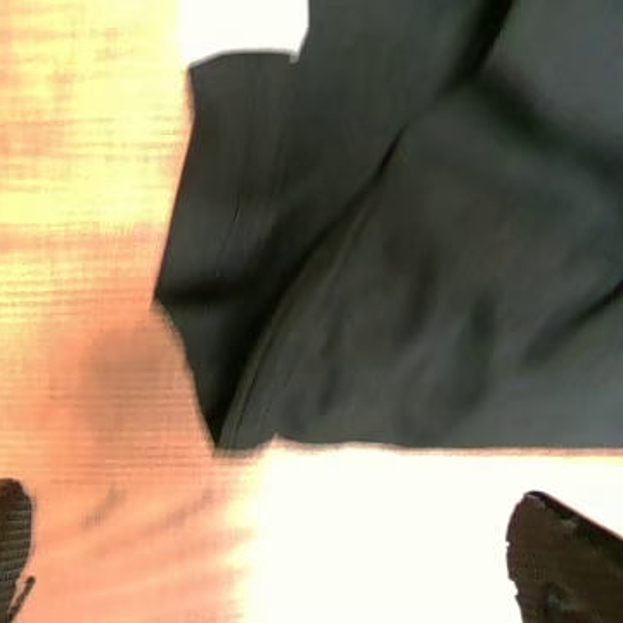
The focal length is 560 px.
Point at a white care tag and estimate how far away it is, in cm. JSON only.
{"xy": [227, 26], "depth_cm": 15.4}
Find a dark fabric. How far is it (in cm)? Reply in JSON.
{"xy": [497, 251], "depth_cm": 16.4}
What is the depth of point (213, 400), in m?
0.18
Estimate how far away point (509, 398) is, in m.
0.17
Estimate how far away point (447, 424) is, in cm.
17.9
